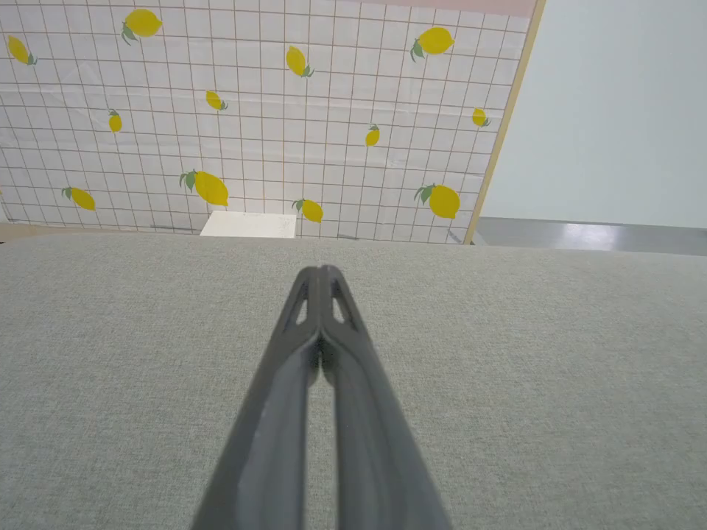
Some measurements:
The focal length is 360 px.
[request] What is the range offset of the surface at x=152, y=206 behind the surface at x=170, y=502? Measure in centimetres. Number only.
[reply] 71.3
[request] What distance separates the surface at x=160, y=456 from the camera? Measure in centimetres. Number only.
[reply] 19.9
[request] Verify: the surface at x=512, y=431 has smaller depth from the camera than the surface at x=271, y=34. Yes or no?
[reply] yes
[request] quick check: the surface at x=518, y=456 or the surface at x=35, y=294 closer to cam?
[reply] surface at x=518, y=456
